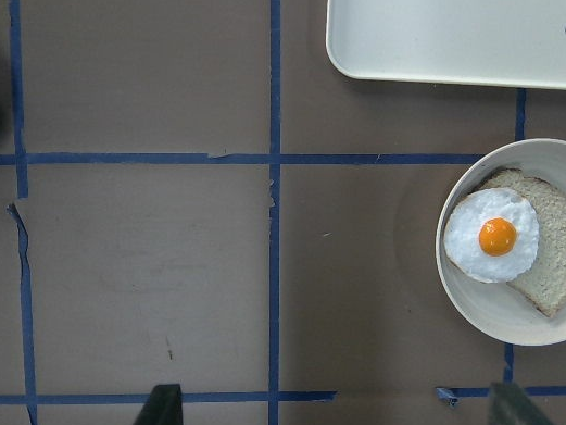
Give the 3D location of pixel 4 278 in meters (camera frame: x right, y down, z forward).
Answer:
(-0.268, 0.064, 0.490)

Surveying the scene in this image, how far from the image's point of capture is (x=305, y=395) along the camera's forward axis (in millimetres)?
508

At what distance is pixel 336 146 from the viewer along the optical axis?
487 millimetres

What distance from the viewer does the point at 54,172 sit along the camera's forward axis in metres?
0.483

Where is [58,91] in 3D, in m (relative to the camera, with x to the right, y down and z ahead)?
(-0.210, -0.113, 0.476)

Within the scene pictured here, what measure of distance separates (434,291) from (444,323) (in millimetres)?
35

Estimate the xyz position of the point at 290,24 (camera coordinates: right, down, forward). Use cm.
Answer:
(0.7, -17.7, 47.6)

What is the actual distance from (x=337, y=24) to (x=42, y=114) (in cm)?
29.0

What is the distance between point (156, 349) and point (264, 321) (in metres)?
0.110

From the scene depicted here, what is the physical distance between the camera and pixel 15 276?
0.490 m

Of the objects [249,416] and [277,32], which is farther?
[249,416]

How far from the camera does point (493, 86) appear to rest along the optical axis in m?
0.487

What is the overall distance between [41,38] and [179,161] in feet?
0.553

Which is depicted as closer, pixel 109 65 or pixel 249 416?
pixel 109 65

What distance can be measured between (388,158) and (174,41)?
23.1 cm

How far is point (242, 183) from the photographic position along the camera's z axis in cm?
48.8

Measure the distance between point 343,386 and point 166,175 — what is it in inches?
10.80

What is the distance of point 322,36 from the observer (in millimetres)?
478

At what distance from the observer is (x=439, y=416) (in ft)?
1.686

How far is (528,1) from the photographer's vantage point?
18.86 inches
